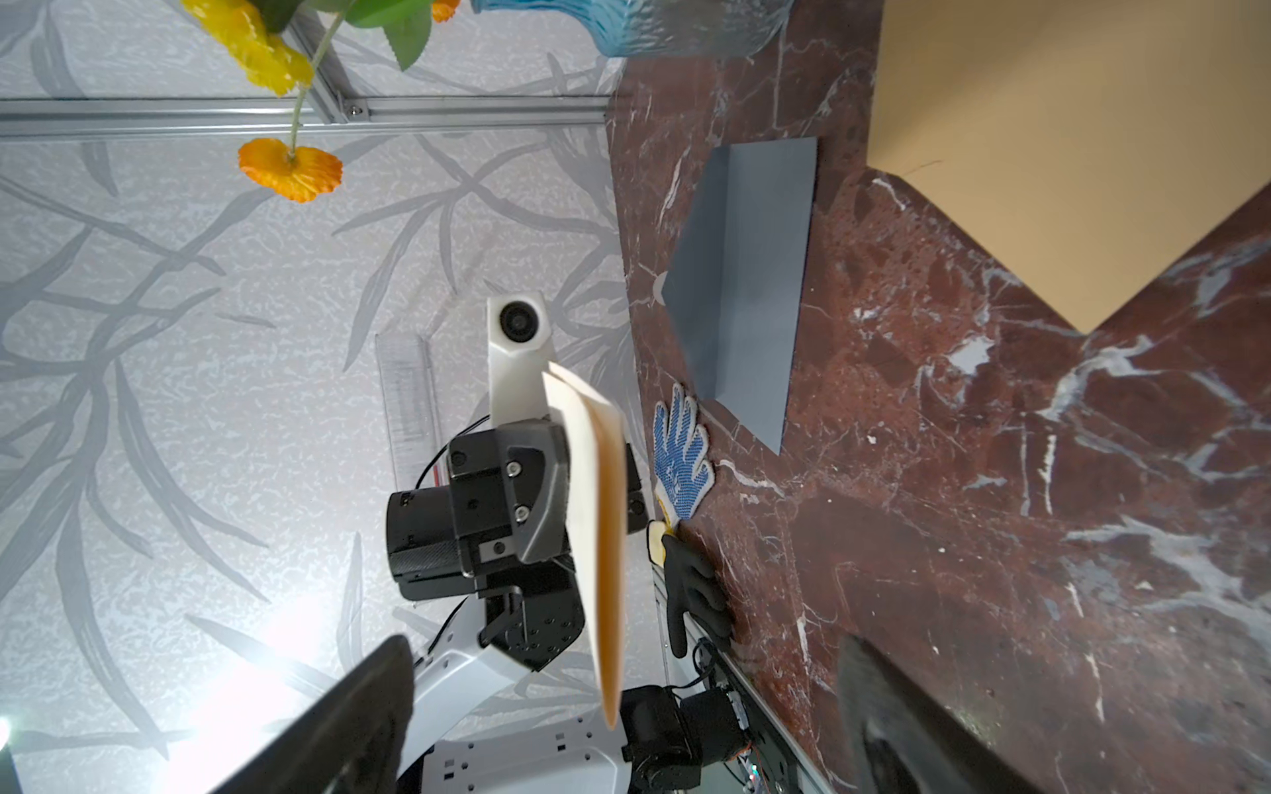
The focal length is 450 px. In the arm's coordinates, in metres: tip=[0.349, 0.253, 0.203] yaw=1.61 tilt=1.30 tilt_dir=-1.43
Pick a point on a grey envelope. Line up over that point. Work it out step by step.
Grey envelope: pixel (735, 276)
Spot straight below the gripper: (1228, 481)
Error right in the picture ~ -0.296 m
Error up in the picture ~ -0.030 m, after correcting for the viewing angle (in raw pixels, the point is above the landing spot)
Picture right, in the arm's axes = (cos(yaw), sin(yaw)) = (cos(1.61), sin(1.61)) = (-0.039, 0.999)
Picture up, in the arm's axes = (-sin(yaw), cos(yaw)) = (-0.999, -0.039)
Move = error right * picture right + error up * picture up = -0.296 * (-0.039, 0.999) + (-0.030) * (-0.999, -0.039) = (0.042, -0.295) m
Target = tip + move = (0.349, 0.253) + (0.042, -0.295) = (0.391, -0.042) m
Distance to move = sqrt(0.042**2 + (-0.295)**2) = 0.298 m
Lined up to begin with (within 0.02 m)? 0.298 >= 0.02, so no
